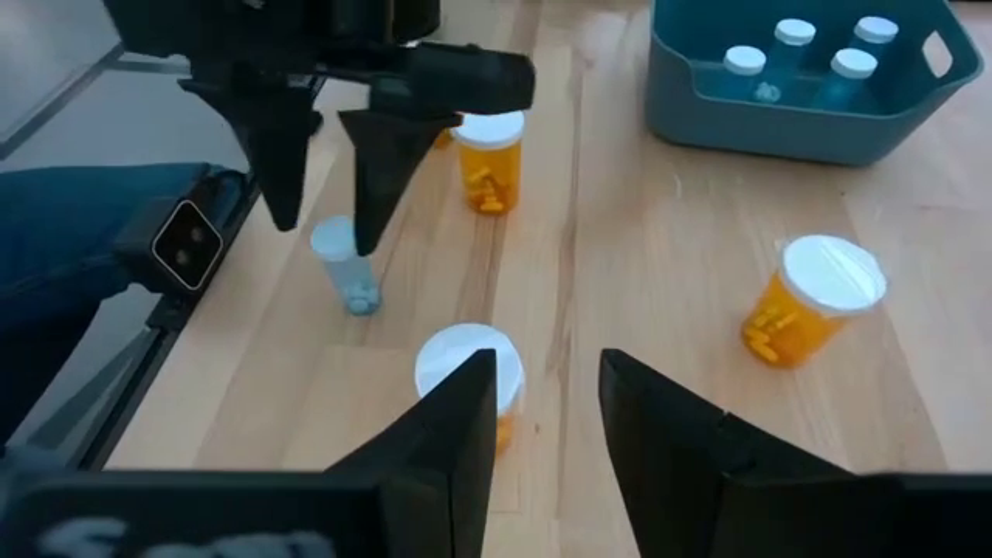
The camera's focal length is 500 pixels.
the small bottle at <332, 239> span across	0.022 m.
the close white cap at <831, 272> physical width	0.046 m.
